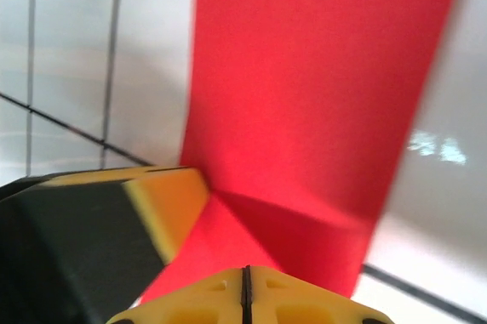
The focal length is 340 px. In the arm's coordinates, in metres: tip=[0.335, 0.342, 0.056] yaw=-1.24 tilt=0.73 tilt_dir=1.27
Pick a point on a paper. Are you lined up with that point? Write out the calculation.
Paper: pixel (308, 106)
Where the gripper would land, going straight down: (313, 244)
Error right in the image ≈ 0.000 m
Error up in the image ≈ 0.051 m
Image right, in the arm's axes = (cos(yaw), sin(yaw)) = (cos(-1.24), sin(-1.24)) = (0.325, -0.946)
Image up, in the arm's axes = (-sin(yaw), cos(yaw)) = (0.946, 0.325)
Move = error right × image right + error up × image up = 0.000 × (0.325, -0.946) + 0.051 × (0.946, 0.325) = (0.048, 0.017) m
New position = tip + move = (0.335, 0.342) + (0.048, 0.017) = (0.383, 0.359) m
Length of the move = √(0.048² + 0.017²) = 0.051 m
Lined up (within 0.02 m)? 0.051 ≥ 0.02, so no
